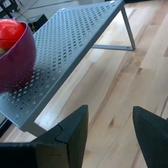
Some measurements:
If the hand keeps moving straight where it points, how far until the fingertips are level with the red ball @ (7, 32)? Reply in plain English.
Roughly 158 millimetres.
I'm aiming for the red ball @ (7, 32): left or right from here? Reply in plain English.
Going by the photo, left.
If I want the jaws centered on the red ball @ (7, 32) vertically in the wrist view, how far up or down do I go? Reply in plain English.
54 millimetres up relative to the gripper axis.
